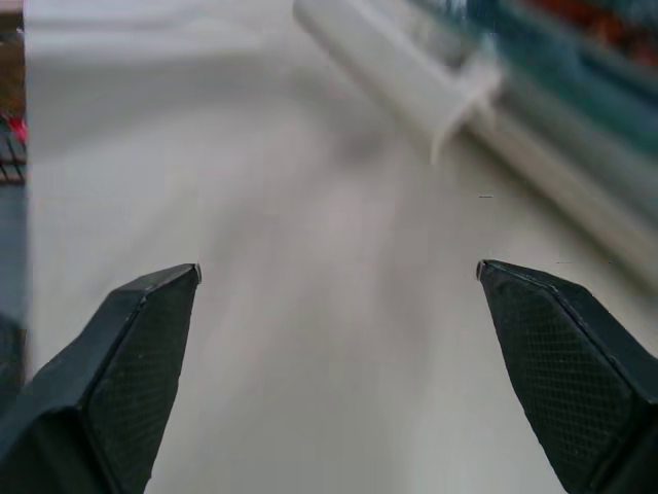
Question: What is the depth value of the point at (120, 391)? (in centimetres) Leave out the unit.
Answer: 6.2

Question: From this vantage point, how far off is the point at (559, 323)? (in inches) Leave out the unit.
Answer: 2.7

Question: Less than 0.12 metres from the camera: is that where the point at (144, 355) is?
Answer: yes

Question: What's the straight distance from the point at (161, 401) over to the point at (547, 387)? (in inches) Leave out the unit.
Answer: 2.8

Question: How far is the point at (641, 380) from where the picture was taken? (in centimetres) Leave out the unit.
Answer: 5.7

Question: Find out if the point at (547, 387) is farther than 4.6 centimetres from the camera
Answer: yes

